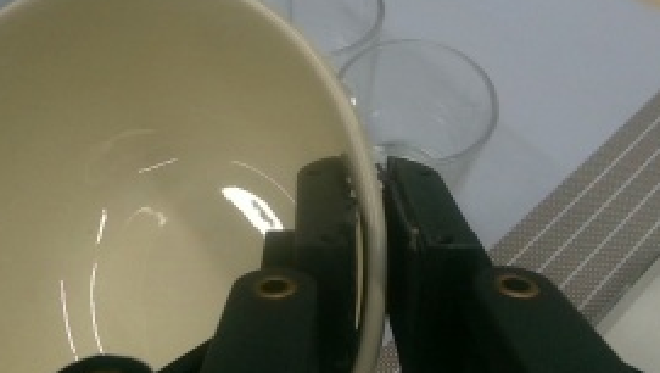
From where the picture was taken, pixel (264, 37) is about 95 mm away.
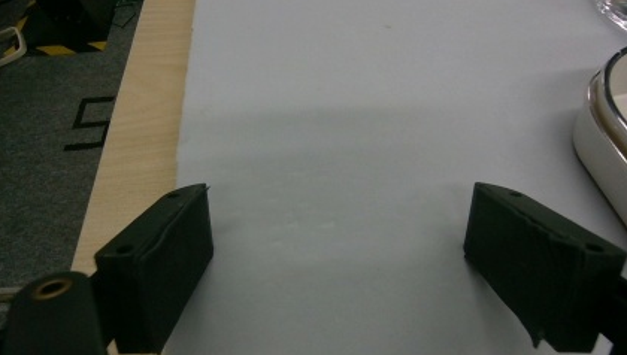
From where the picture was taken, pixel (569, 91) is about 134 mm away.
